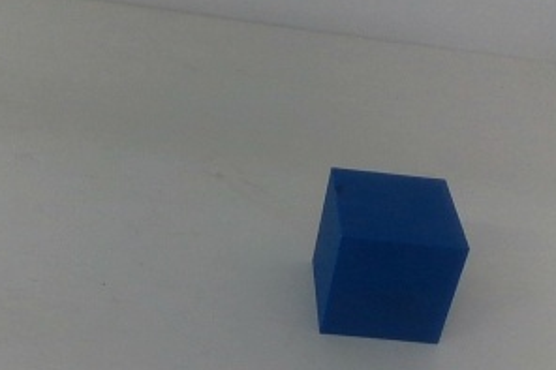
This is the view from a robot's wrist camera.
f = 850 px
- Let's figure out how wide the blue cube at 391,248 is.
a: 1.5 inches
b: 2.4 inches
c: 0.6 inches
d: 1.0 inches
- b
